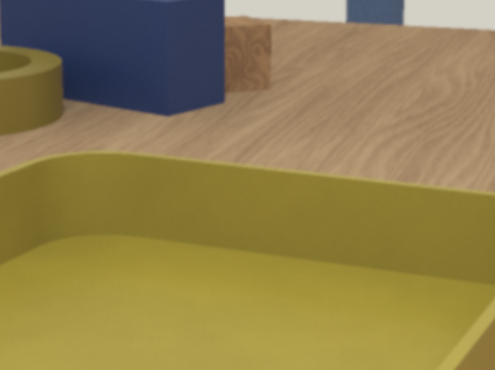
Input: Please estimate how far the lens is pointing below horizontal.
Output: 15°
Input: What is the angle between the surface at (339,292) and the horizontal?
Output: 0°
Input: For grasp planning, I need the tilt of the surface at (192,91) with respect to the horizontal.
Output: 90°
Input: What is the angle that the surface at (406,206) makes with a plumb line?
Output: 0°
